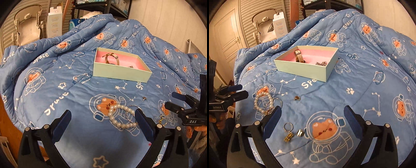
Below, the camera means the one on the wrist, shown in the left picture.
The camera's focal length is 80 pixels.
**Question:** Out of the quilt at (x=77, y=80) and the spot at pixel (x=86, y=63), which one is the farther away?
**Answer:** spot at pixel (x=86, y=63)

**Question:** distance the spot at pixel (x=129, y=40) and the quilt at (x=77, y=80)
(in cm) A rough figure will do. Leave out the unit.
**Answer:** 39

**Question:** Give me the range from the camera to the spot at pixel (x=86, y=122). (in cm) A rough figure will do. Leave out the unit.
**Answer:** 14

**Question:** I need to know: is the spot at pixel (x=129, y=40) nearer the camera than the spot at pixel (x=79, y=117) is?
**Answer:** nope

**Question:** is the spot at pixel (x=155, y=97) further away than 40 cm from cam
**Answer:** nope

**Question:** How far does the spot at pixel (x=111, y=55) lie from the point of view of this shot (cm)? A rough figure will do. Leave out the unit.
**Answer:** 27

**Question:** If you stretched a string from the spot at pixel (x=79, y=117) straight to the spot at pixel (x=111, y=55), how long would it be (cm)? A rough figure will do. Leave out the unit.
**Answer:** 23

